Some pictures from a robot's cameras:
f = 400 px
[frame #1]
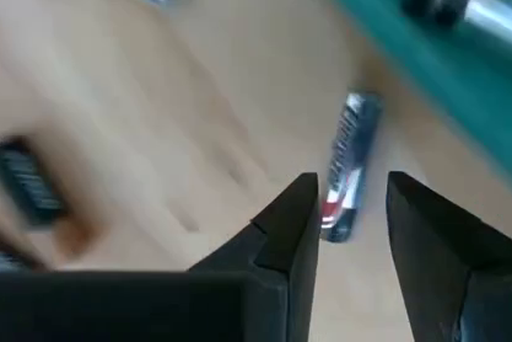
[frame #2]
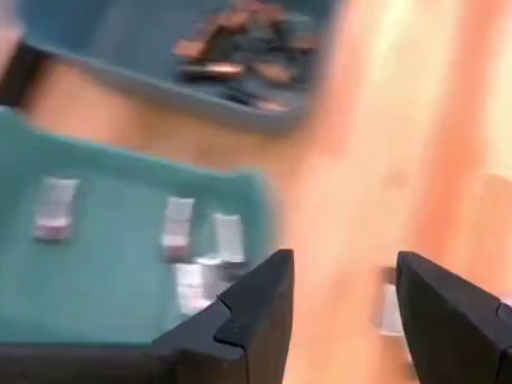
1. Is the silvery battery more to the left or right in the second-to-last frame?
right
